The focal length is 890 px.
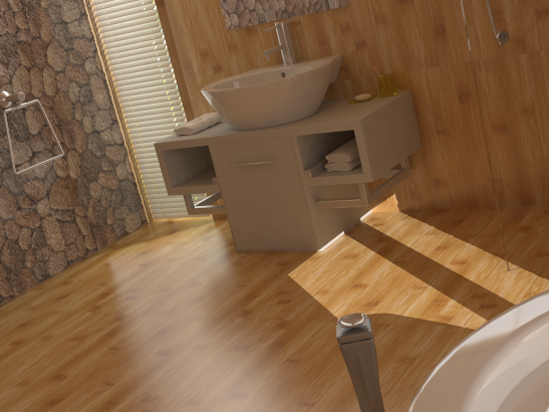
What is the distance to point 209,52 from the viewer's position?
4.52m

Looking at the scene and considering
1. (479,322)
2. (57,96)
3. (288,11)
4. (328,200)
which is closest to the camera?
(479,322)

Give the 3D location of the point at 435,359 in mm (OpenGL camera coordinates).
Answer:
(491, -468, -2715)

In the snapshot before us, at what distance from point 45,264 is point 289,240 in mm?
1329

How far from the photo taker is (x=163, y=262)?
4.35 meters

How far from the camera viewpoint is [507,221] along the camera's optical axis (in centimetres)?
312

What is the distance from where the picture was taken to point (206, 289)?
3.82 m

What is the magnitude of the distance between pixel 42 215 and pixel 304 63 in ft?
5.05

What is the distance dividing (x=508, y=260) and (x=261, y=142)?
126cm

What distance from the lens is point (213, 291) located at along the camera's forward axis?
12.4 feet

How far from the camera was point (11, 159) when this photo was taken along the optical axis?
13.9ft

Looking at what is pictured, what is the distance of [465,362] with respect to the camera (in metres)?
1.18

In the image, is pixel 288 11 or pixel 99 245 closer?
pixel 288 11

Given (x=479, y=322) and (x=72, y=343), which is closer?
(x=479, y=322)

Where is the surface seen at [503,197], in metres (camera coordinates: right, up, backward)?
(0.80, 0.03, -3.10)

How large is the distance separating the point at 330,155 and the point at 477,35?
1.03 metres

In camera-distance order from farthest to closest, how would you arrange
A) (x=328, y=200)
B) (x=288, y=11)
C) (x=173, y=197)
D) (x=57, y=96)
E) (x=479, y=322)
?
1. (x=173, y=197)
2. (x=57, y=96)
3. (x=288, y=11)
4. (x=328, y=200)
5. (x=479, y=322)

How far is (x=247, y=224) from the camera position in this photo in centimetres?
412

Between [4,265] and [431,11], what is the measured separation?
2321mm

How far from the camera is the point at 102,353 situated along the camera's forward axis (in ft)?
11.2

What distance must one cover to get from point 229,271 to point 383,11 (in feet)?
4.39

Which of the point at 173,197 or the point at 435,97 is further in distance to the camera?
the point at 173,197

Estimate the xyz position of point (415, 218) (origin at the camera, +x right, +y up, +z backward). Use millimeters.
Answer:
(643, -58, -4074)
